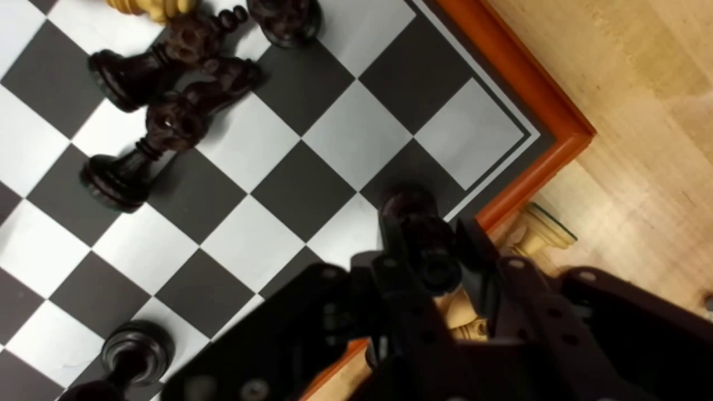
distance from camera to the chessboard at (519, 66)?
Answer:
roughly 7.9 inches
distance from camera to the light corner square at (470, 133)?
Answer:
roughly 8.2 inches
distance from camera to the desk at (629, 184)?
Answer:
roughly 9.3 inches
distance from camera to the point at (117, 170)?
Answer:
roughly 7.4 inches
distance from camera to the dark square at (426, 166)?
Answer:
roughly 8.3 inches
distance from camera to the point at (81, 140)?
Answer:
roughly 8.0 inches
